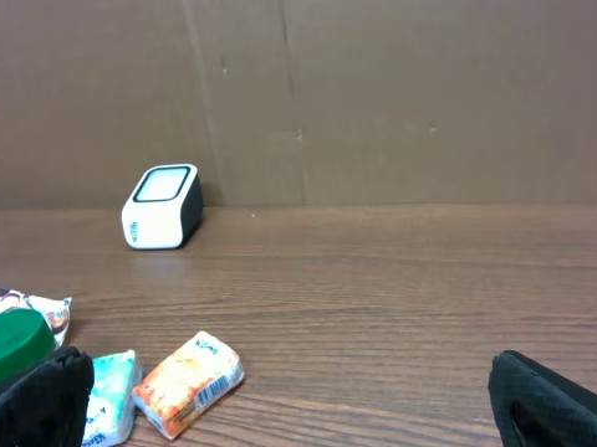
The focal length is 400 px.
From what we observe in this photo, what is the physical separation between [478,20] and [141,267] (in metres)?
0.531

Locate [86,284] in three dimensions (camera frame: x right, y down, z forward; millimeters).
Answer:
(-268, 78, 508)

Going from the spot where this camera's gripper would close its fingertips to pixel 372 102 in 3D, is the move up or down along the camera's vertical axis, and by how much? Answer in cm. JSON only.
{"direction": "up", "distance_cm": 20.4}

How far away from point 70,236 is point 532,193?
713 millimetres

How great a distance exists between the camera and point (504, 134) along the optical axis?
0.540m

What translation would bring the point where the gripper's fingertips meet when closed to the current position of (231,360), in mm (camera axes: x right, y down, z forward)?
(-53, 76, 228)

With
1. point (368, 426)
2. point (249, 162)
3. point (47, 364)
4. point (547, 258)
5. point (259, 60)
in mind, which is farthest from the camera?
point (249, 162)

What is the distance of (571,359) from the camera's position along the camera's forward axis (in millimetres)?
315

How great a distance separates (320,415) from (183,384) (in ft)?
0.343

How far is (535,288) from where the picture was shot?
398mm

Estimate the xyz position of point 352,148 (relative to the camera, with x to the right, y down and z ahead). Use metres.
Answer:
(0.080, -0.112, 0.600)

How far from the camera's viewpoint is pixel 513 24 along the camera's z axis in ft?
1.586

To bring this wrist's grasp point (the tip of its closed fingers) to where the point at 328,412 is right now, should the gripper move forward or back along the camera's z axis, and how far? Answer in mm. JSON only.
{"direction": "forward", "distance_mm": 203}

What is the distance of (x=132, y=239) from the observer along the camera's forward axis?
56.9 centimetres

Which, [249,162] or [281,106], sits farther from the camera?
[249,162]

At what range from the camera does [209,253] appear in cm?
54.5

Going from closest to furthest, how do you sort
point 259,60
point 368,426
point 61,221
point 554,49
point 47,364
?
point 47,364 → point 368,426 → point 554,49 → point 259,60 → point 61,221

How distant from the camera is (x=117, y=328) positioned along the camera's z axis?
0.420m

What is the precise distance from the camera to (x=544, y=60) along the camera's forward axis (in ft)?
1.612

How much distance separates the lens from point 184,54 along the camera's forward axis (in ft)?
1.974

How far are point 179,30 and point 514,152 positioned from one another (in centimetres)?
50.6

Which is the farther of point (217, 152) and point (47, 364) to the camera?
point (217, 152)

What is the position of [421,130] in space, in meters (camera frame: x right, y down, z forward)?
(0.172, -0.130, 0.564)

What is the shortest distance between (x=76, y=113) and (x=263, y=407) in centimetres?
63.1

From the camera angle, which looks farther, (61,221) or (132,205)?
(61,221)

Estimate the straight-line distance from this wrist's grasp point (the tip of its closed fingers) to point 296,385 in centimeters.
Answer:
25.0

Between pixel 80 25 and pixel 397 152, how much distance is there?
0.531 m
